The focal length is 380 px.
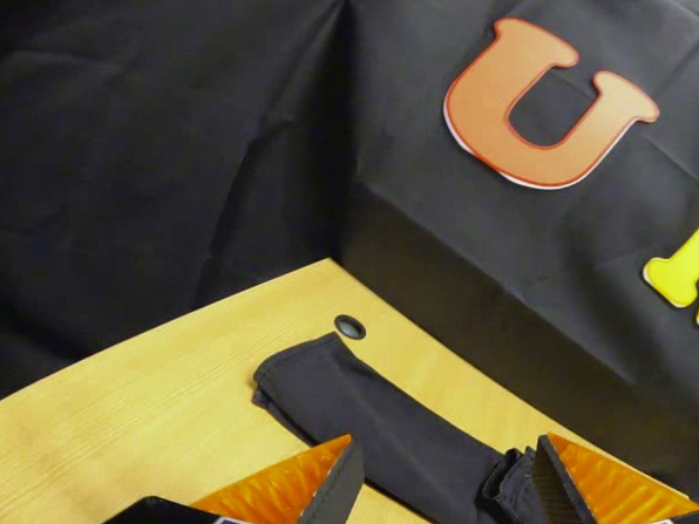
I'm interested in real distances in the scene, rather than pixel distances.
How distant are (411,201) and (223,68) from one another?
0.423 m

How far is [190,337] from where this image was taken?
1.285 ft

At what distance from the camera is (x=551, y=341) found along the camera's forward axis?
518 mm

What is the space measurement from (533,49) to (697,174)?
34.6 centimetres

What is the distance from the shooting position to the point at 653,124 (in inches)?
15.21

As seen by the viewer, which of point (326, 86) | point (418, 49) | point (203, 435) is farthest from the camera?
point (326, 86)

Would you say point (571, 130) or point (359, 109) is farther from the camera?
point (359, 109)

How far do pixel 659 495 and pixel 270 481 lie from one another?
0.123m

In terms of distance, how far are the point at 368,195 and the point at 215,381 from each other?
0.408 metres

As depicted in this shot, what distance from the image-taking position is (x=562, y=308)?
0.498 meters

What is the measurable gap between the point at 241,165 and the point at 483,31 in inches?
19.74

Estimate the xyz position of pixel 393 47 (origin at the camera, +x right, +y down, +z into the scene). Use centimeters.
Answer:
(4.2, -41.1, 53.3)

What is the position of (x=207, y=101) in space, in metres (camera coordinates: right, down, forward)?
(-0.265, -0.306, 0.555)

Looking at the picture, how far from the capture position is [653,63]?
1.212ft

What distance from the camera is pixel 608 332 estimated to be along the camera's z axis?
468 millimetres

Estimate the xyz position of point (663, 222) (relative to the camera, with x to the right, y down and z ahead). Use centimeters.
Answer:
(45.2, -8.1, 40.3)

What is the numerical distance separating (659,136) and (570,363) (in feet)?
1.489

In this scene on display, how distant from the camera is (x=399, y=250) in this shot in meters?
0.621

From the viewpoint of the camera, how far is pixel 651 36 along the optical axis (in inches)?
14.19

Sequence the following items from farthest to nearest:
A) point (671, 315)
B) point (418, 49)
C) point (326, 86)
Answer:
1. point (326, 86)
2. point (418, 49)
3. point (671, 315)

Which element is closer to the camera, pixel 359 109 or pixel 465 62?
pixel 465 62

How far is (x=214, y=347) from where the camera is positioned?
0.397 metres
